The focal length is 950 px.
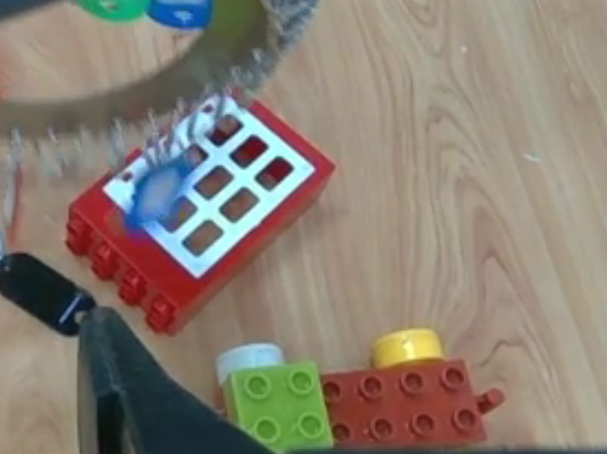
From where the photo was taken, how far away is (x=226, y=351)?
1.324 ft

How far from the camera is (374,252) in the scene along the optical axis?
1.447ft

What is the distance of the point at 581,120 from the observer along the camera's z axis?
49.9 centimetres

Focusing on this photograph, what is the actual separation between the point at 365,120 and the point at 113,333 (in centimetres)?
35.5

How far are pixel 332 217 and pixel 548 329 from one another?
0.10 m

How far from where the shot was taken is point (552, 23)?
1.717 feet

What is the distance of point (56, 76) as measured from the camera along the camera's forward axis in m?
0.44

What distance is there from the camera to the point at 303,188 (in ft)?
1.34

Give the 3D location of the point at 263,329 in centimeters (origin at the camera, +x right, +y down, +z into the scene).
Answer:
(-1.9, 4.3, 41.2)

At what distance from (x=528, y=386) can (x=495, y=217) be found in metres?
0.08

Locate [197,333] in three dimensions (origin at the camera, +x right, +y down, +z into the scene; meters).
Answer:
(-0.045, 0.045, 0.404)

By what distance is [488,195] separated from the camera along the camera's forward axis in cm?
46.9

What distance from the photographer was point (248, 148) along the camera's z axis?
409 mm

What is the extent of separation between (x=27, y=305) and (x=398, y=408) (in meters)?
0.15

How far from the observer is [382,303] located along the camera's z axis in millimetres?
431

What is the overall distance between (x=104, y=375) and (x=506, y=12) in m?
0.45

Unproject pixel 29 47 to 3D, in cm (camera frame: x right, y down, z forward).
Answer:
(-13.2, -8.8, 44.4)
